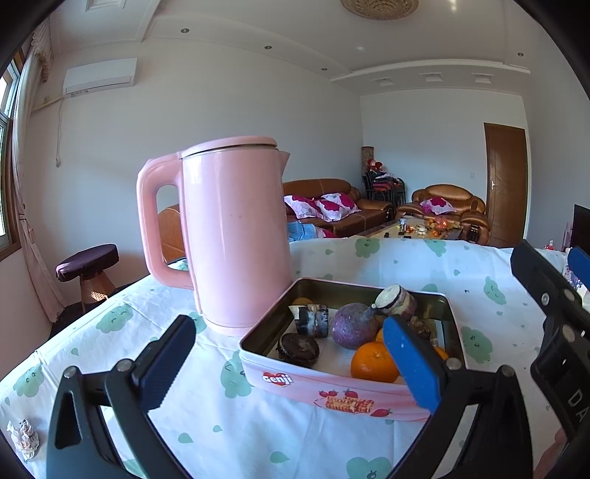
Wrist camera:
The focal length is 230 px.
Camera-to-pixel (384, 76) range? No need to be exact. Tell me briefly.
Depth: 2.8 m.

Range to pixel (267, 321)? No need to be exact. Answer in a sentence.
Its depth is about 0.2 m.

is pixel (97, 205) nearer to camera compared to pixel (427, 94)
Yes.

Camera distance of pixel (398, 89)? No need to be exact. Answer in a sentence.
The camera is 3.2 m from pixel (398, 89).

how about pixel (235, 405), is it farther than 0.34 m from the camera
No.

